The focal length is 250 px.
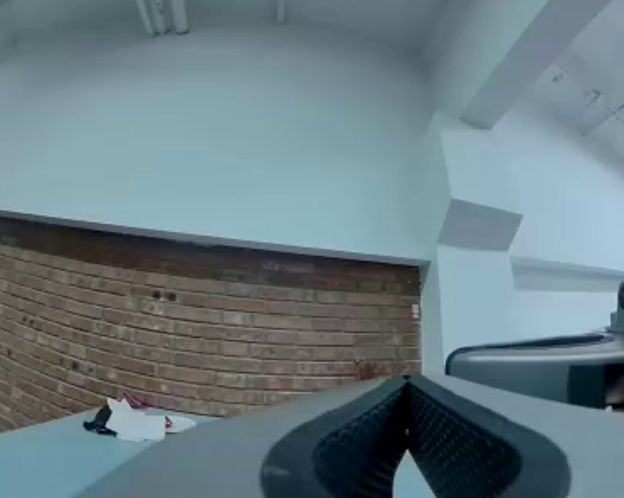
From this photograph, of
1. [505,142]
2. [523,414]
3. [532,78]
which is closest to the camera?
[523,414]

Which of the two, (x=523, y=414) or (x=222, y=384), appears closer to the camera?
(x=523, y=414)

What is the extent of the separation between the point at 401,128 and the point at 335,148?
42.4cm

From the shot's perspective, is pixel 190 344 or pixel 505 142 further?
pixel 505 142

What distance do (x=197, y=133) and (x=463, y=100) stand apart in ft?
4.35

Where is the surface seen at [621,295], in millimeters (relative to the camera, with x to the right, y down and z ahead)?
(181, 30, 78)

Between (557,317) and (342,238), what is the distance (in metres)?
1.43

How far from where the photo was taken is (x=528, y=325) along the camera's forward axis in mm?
1035

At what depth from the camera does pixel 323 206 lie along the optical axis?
1.08 m

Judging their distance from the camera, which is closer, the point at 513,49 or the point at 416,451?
the point at 416,451

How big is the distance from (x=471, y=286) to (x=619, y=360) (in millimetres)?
1042

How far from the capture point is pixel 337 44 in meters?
1.52

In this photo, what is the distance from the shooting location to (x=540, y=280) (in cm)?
112.4

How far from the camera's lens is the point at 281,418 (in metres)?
0.08

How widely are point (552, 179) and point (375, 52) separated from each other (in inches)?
63.42

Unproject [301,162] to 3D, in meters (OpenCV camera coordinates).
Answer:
(-0.056, -0.389, 1.151)

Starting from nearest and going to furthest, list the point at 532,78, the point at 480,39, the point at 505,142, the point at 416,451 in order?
the point at 416,451 → the point at 532,78 → the point at 480,39 → the point at 505,142

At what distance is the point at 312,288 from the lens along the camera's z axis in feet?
3.61

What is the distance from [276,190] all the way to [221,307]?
1.712 ft

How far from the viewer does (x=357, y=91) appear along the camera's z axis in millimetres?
1350

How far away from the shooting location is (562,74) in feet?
3.92

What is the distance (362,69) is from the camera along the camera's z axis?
1.44 m

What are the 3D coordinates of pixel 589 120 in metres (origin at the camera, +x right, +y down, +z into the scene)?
(2.622, -1.384, 1.372)
